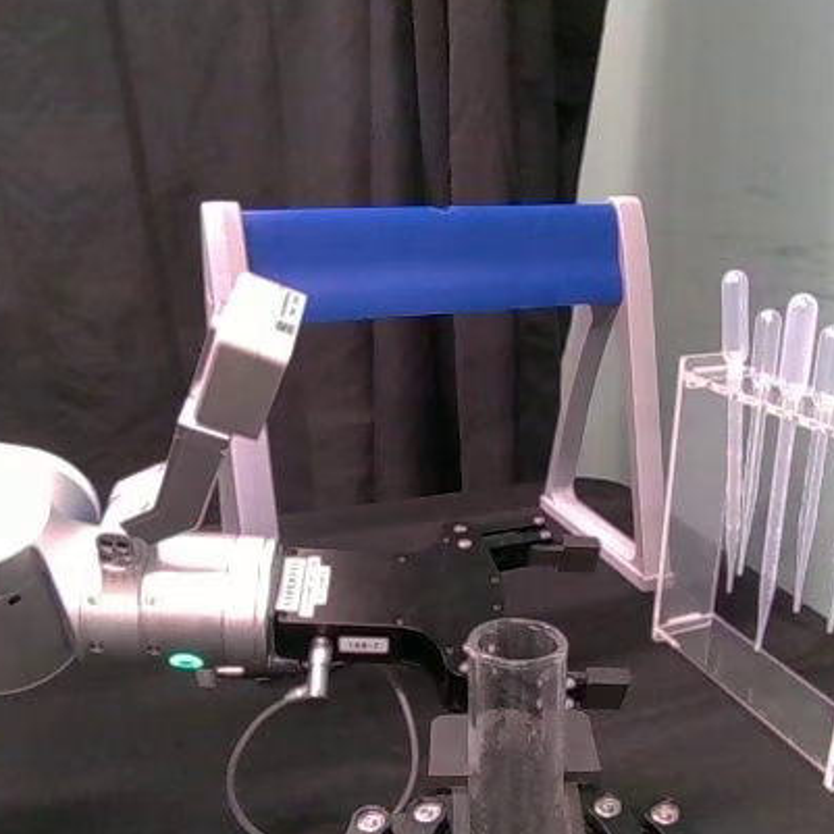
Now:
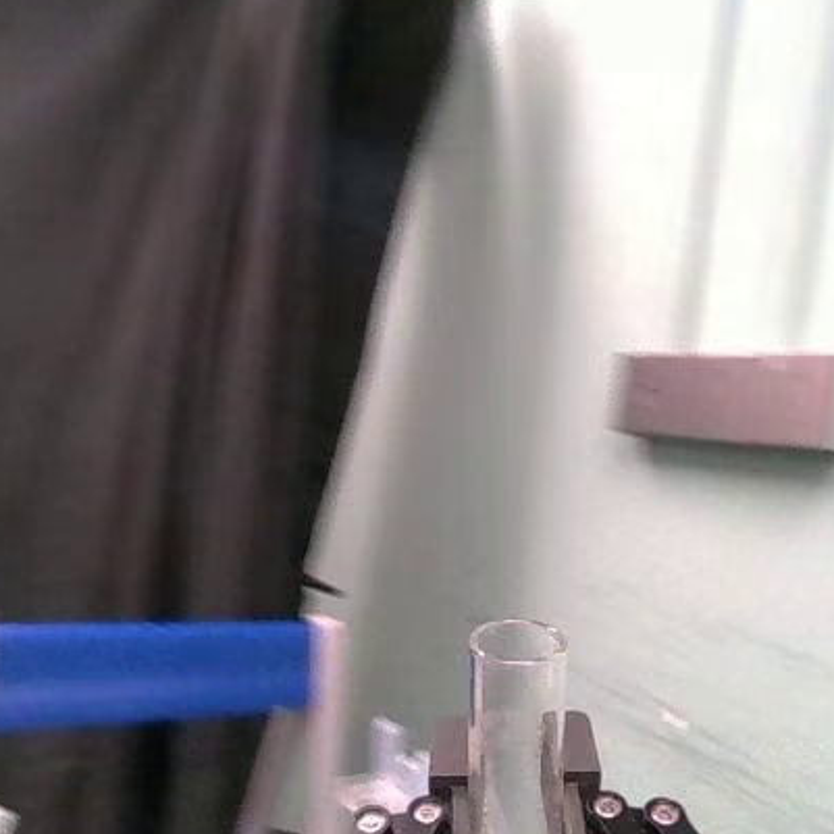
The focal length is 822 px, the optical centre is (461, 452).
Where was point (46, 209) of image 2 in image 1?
out of view
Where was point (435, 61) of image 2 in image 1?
out of view
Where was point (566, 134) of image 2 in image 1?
out of view
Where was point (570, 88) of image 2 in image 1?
out of view
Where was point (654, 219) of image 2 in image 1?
out of view
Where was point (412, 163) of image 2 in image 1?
out of view
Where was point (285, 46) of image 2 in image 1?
out of view
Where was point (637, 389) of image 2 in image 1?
out of view
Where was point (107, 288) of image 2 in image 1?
out of view
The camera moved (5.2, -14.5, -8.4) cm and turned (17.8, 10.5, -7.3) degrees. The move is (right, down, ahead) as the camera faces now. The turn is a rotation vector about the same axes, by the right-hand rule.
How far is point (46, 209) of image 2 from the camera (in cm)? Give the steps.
In image 1: out of view, so can't triangulate
Depth ~ 111.2 cm
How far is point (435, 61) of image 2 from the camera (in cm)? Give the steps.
In image 1: out of view, so can't triangulate
Depth ~ 131.1 cm
